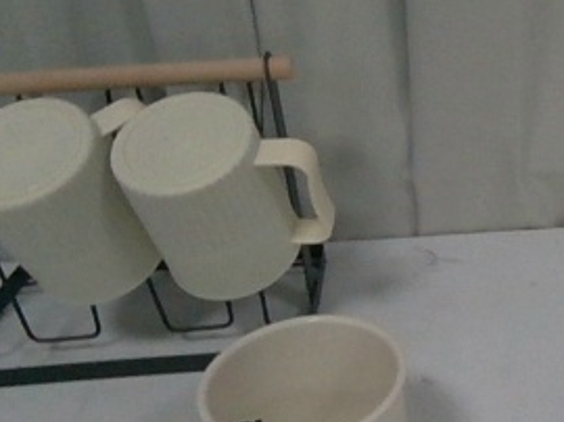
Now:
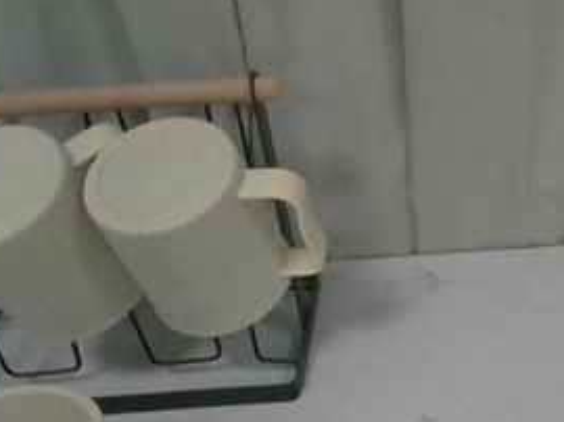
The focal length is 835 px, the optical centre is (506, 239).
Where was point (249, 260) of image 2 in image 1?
[262, 225]
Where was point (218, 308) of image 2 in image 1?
[232, 271]
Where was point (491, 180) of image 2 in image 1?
[489, 163]
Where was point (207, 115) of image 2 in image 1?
[223, 92]
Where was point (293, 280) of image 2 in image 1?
[302, 252]
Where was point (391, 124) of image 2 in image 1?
[395, 107]
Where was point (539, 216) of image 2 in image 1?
[535, 198]
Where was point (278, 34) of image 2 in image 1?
[290, 20]
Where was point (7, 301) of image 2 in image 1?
[36, 263]
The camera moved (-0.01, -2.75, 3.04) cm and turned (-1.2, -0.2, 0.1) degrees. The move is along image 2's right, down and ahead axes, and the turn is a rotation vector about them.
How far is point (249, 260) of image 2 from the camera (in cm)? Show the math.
Match in image 1: (262, 225)
Lens distortion: small
With the camera's turn undone = (262, 225) rotated by (1.2, 0.2, -0.1) degrees = (265, 208)
Disparity in y = 208 - 260 = -52 px
Pixels from centre = 208 - 239 = -31 px
Depth = (focal length * move down - pixels from centre * move ahead) / disparity = (835 * (-2.75) - (-31) * 3.04) / (-52) = (-2296.25 - (-94.24)) / (-52) = -2202.01 / (-52) = 42.3 cm
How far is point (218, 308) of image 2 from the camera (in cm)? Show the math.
Match in image 1: (232, 271)
Lens distortion: small
With the camera's turn undone = (232, 271) rotated by (1.2, 0.2, -0.1) degrees = (235, 254)
Disparity in y = 254 - 308 = -54 px
Pixels from centre = 254 - 239 = 15 px
Depth = (focal length * move down - pixels from centre * move ahead) / disparity = (835 * (-2.75) - 15 * 3.04) / (-54) = (-2296.25 - 45.6) / (-54) = -2341.85 / (-54) = 43.4 cm
